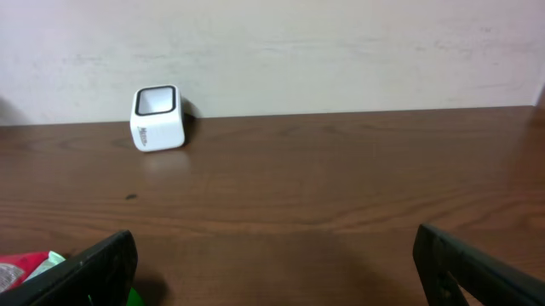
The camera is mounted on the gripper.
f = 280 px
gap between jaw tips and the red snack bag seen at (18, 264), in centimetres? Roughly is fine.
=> about 30 centimetres
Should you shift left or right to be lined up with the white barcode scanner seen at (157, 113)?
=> left
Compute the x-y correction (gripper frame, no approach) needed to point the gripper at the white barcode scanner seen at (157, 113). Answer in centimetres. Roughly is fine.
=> 20 centimetres to the left, then 7 centimetres down
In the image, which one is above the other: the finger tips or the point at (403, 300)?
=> the finger tips
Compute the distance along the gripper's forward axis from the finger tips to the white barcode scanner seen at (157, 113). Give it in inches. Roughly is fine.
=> about 15 inches
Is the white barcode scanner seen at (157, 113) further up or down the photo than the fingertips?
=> up
